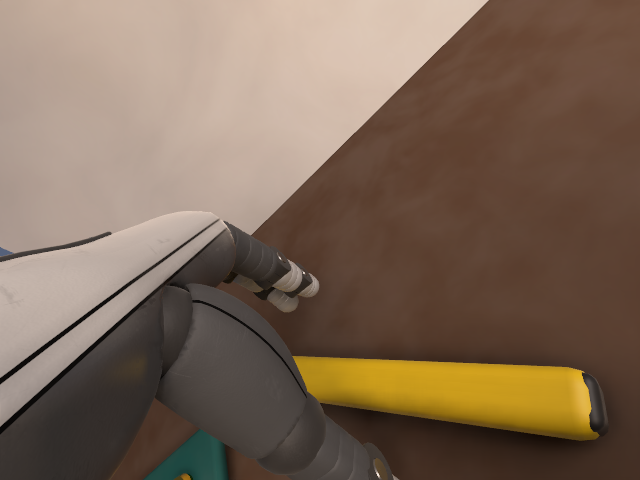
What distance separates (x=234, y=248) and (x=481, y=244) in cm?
12.9

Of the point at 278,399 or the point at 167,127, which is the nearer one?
the point at 278,399

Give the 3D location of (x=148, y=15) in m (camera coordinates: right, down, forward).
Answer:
(-0.399, -0.522, 0.817)

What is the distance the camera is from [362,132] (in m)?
0.311

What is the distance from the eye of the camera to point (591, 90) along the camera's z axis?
19.0 cm

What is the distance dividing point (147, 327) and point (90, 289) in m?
0.012

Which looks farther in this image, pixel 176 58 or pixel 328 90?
pixel 328 90

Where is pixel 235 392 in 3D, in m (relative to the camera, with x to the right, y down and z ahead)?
(-0.019, 0.035, 0.081)

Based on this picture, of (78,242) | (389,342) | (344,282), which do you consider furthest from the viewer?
(344,282)

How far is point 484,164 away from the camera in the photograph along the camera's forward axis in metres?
0.209

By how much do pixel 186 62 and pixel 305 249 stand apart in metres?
0.835

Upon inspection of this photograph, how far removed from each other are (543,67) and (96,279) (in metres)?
0.263

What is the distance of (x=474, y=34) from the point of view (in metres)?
0.282

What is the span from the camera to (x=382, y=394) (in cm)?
15.2

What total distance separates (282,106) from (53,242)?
0.776 m

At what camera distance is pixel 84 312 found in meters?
0.060

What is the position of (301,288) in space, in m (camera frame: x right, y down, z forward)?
(-0.010, 0.027, 0.192)

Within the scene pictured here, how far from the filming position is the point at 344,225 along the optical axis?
0.855 feet

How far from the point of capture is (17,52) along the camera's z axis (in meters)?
0.777

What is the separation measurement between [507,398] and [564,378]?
0.019 metres

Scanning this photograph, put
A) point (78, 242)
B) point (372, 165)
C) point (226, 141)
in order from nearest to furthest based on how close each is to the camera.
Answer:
point (78, 242)
point (372, 165)
point (226, 141)

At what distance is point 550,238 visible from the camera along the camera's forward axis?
0.163 m

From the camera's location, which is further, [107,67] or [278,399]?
[107,67]
